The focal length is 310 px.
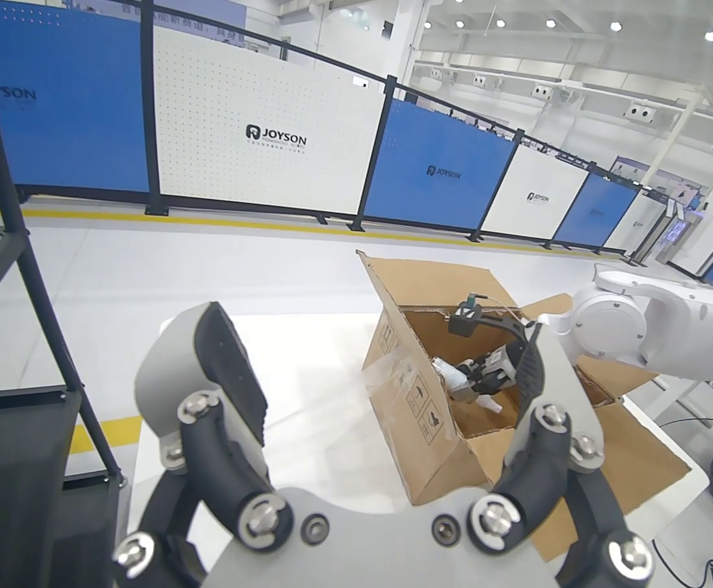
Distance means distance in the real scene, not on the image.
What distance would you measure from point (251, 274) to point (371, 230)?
1347mm

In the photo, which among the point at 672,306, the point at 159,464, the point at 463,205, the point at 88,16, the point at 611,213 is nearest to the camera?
the point at 672,306

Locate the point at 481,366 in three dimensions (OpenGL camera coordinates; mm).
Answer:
(192, -112, -461)

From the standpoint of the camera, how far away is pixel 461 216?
3140 millimetres

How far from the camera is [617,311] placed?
0.32 metres

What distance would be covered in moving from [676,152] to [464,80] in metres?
3.87

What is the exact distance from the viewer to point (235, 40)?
6.109 feet

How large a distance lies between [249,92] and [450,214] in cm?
198.7

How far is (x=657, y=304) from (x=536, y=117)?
662.8cm

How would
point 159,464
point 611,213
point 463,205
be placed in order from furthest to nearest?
point 611,213 → point 463,205 → point 159,464

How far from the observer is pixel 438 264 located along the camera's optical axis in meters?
0.62

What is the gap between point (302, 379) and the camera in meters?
0.53

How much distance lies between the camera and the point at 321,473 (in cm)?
40.3

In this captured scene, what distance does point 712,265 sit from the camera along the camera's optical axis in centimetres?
399.6

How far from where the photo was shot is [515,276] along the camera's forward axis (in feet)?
9.31

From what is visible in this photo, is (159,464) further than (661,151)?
No

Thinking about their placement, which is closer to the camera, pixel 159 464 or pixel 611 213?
pixel 159 464

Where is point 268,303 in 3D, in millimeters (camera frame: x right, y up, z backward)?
(-462, -50, -1674)

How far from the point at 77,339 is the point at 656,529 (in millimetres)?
1779

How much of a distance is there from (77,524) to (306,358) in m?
0.74

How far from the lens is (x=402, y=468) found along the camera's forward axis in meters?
0.41

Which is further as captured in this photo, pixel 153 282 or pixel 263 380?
pixel 153 282

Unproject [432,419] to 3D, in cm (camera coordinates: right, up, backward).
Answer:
(8.9, -14.6, -34.9)
